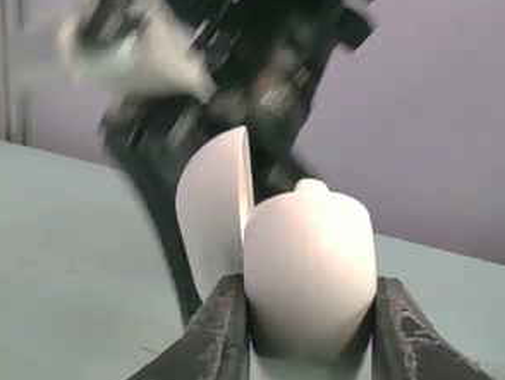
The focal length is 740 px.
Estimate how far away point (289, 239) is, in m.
0.126
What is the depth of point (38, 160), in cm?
90.3
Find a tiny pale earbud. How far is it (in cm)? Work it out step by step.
Pixel: (308, 227)
Edge pixels: (248, 298), (373, 298)
Size in pixels = 373 - 248 = 125 px
Physical size ~ 2.2 cm
Distance = focal length * physical size / size in pixels = 740 * 2.2 / 125 = 13.0 cm
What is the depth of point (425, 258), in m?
0.782
